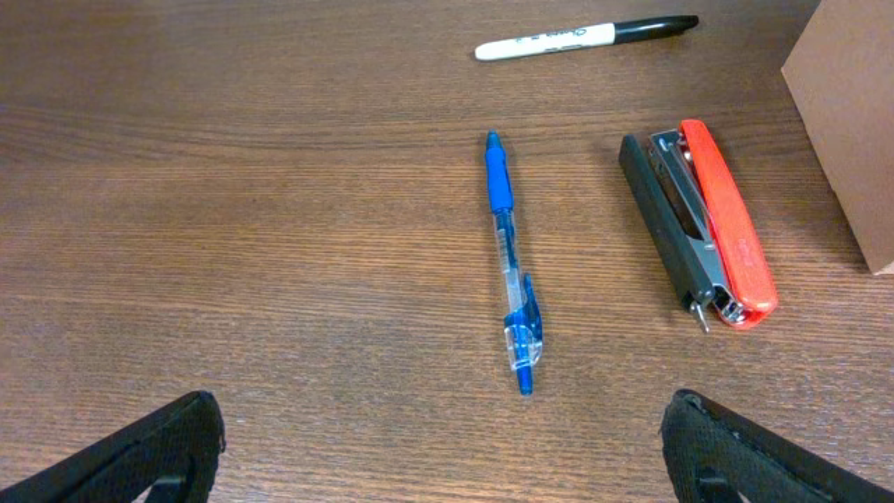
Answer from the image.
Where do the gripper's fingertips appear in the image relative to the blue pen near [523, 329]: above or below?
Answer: below
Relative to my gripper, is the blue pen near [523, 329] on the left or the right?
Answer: right
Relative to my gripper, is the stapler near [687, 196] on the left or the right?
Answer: right
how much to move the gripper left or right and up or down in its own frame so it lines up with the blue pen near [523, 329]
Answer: right 32 millimeters, down 42 millimeters
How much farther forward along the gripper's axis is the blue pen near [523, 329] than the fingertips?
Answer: around 88 millimeters
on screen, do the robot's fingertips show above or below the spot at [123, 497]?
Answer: above
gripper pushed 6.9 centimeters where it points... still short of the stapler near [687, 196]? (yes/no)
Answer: yes
